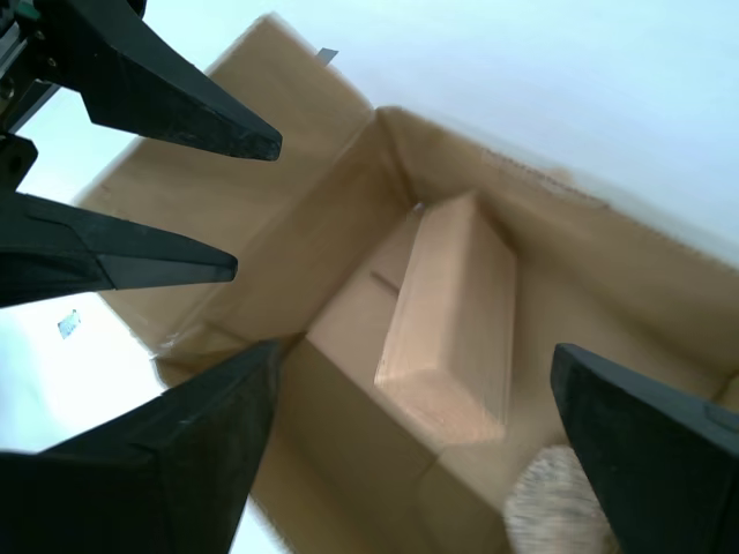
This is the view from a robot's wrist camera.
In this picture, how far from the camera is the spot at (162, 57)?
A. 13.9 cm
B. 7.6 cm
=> A.
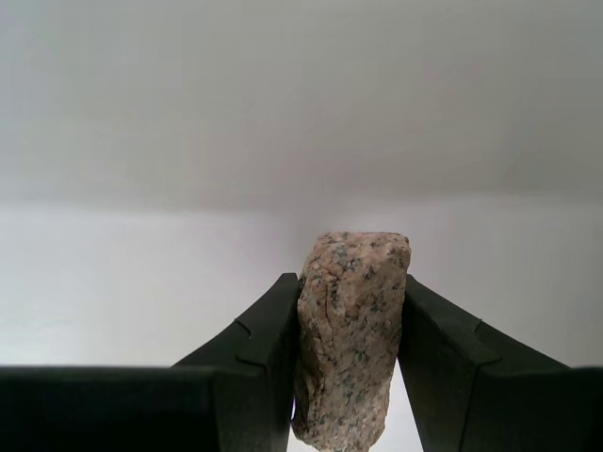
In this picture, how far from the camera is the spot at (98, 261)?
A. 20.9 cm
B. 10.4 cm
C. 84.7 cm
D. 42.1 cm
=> B.
